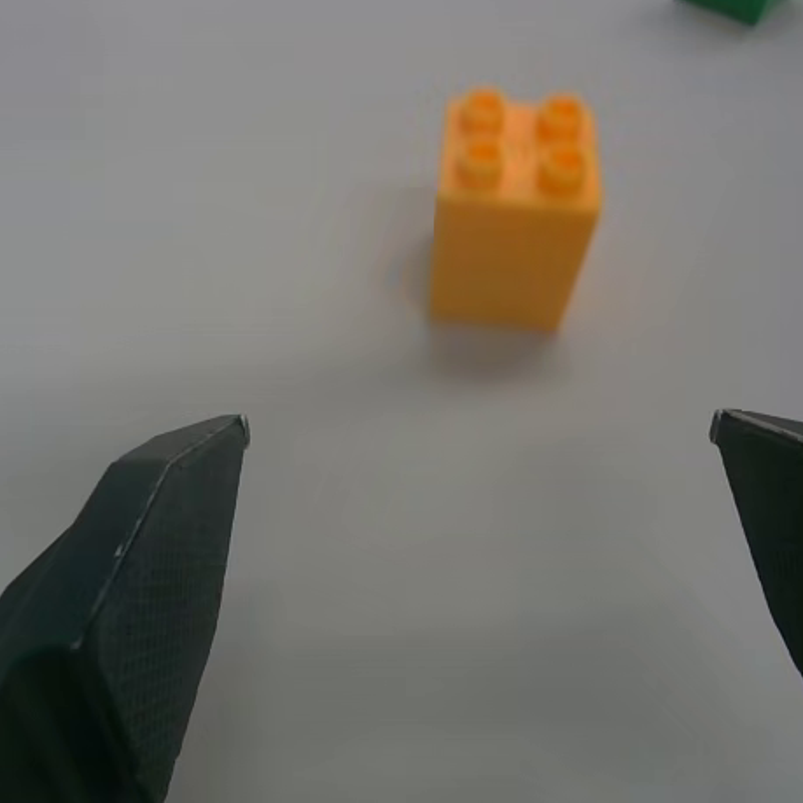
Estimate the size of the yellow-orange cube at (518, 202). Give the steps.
Real size ≈ 4.8 cm
Edges: (508, 328), (526, 103)
Size in the image = sqrt((526 - 508)^2 + (328 - 103)^2) = 226 px
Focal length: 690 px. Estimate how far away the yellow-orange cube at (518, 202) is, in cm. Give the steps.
Distance from the camera = focal length * real size / size in the image = 690 * 4.8 / 226 = 14.7 cm
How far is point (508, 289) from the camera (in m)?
0.148
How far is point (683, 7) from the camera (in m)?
0.234
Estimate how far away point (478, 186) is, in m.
0.135
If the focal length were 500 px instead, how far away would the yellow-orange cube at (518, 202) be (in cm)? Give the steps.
Distance from the camera = focal length * real size / size in the image = 500 * 4.8 / 226 = 10.6 cm
